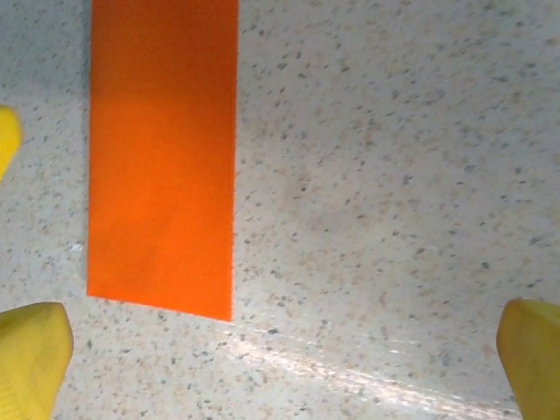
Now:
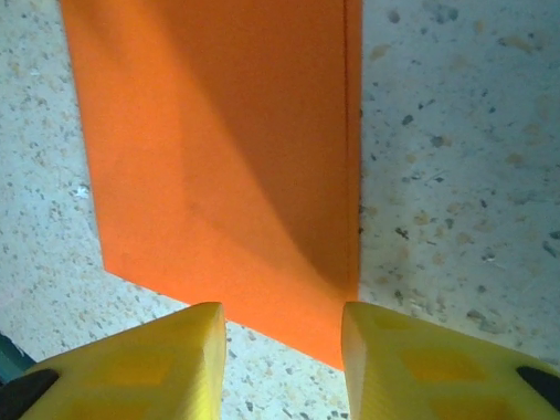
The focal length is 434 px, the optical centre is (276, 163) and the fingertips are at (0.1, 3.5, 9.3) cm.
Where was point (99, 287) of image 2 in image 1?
[76, 312]
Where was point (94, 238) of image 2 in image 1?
[79, 277]
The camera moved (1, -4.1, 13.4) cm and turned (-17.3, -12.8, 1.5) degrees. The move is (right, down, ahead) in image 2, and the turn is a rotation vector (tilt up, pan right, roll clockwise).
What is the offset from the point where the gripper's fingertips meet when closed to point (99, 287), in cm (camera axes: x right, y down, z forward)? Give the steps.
Same point in image 1: (76, 312)
Lens distortion: small
Without the rotation = (76, 312) rotated by (17.3, 12.8, -1.5) degrees = (194, 173)
Disparity in y = 173 - 287 = -114 px
Pixels from centre = 173 - 163 = 10 px
Depth = (focal length · move down - pixels from centre · move ahead) / disparity = (434 · (-4.1) - 10 · 13.4) / (-114) = (-1779.4 - 134) / (-114) = -1913.4 / (-114) = 16.8 cm
Right of the camera = (x - centre x) · depth / focal length = (99 - 276) · 16.8 / 434 = -6.9 cm
Down from the camera = (y - centre y) · depth / focal length = (287 - 163) · 16.8 / 434 = 4.8 cm
Offset = (right, down, depth) - fingertips = (-6.9, 4.8, 16.8) - (0.1, 3.5, 9.3) = (-7.0, 1.3, 7.5) cm
If I closed now, would that point be between the fingertips? no
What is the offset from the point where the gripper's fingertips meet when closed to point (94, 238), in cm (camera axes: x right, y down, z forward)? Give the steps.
Same point in image 1: (79, 277)
Lens distortion: small
Without the rotation = (79, 277) rotated by (17.3, 12.8, -1.5) degrees = (193, 143)
Disparity in x = 193 - 94 = 99 px
Pixels from centre = 193 - 276 = -83 px
Depth = (focal length · move right - pixels from centre · move ahead) / disparity = (434 · 1 - (-83) · 13.4) / 99 = (434 - (-1112.2)) / 99 = 1546.2 / 99 = 15.6 cm
Right of the camera = (x - centre x) · depth / focal length = (94 - 276) · 15.6 / 434 = -6.5 cm
Down from the camera = (y - centre y) · depth / focal length = (238 - 163) · 15.6 / 434 = 2.7 cm
Offset = (right, down, depth) - fingertips = (-6.5, 2.7, 15.6) - (0.1, 3.5, 9.3) = (-6.6, -0.8, 6.3) cm
If I closed now, would that point be between the fingertips? no
